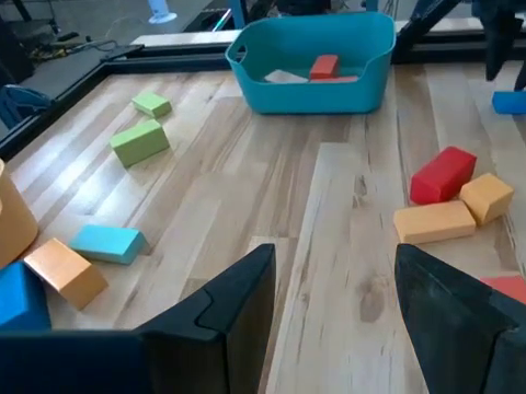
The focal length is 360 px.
Input: To get the tan block at pixel [67, 271] out of the picture by the longest sideways route, do I slide it left or right?
Output: right
Input: Would a block dropped immediately to the image-left of the red block at pixel [439, 180] crowd the space between the red block at pixel [439, 180] and the tan block at pixel [67, 271]?
Output: yes
Input: If pixel rows were numbered from the bottom of the photo upward, which of the blue block at pixel [15, 312] or the red block at pixel [439, 180] would sit on a lower-numbered row?
Output: the blue block
Input: Would shoving the red block at pixel [439, 180] leftward bring it closer to the middle of the picture?
Output: yes
Input: Would the blue block at pixel [15, 312] be cut away before the middle if you cropped the photo bit by bit from its right side?
Output: no
